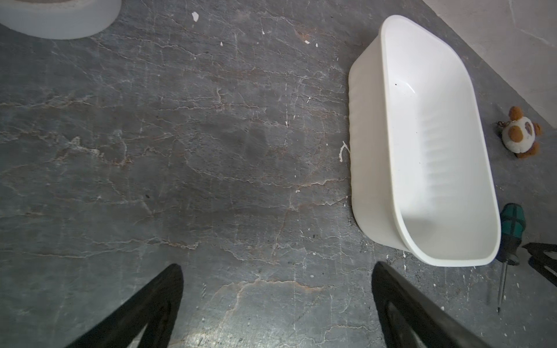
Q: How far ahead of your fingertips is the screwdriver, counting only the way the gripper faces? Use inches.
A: 6 inches
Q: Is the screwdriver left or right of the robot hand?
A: Right
